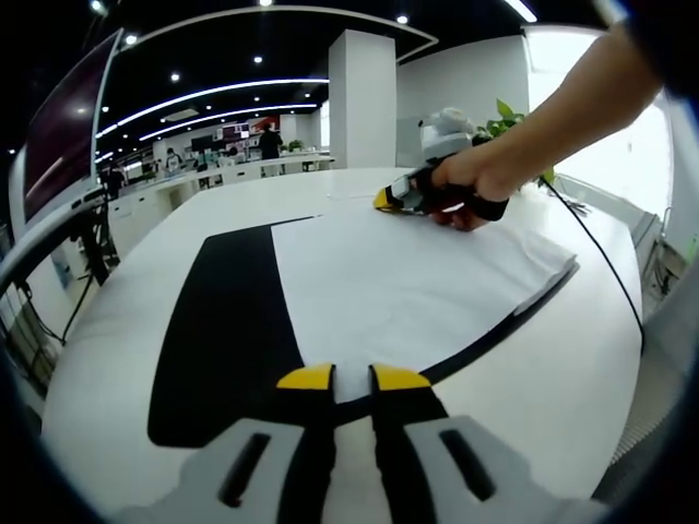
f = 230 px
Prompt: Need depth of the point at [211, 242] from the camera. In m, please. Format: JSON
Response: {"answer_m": 0.296}

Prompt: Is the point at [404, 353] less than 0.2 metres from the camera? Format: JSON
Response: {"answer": true}

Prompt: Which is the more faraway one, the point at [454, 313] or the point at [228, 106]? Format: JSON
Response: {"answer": "point at [228, 106]"}

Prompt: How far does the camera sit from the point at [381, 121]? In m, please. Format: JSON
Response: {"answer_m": 2.558}

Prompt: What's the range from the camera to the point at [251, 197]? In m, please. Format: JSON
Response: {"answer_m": 0.569}

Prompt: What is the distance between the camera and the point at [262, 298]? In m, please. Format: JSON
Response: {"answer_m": 0.184}

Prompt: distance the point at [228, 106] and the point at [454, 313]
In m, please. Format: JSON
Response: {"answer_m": 7.052}

